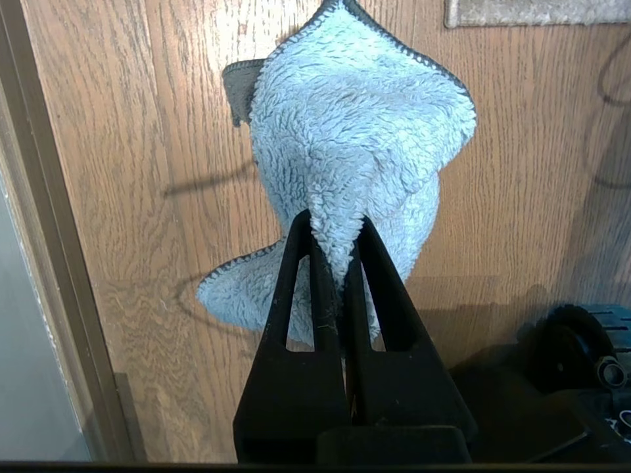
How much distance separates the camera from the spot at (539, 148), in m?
0.467
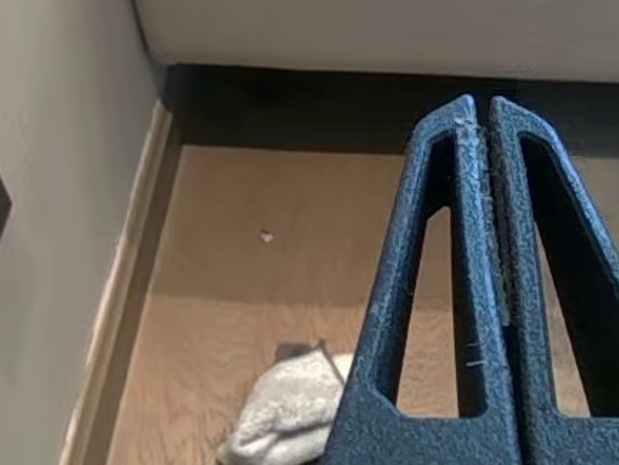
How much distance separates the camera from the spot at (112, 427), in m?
0.878
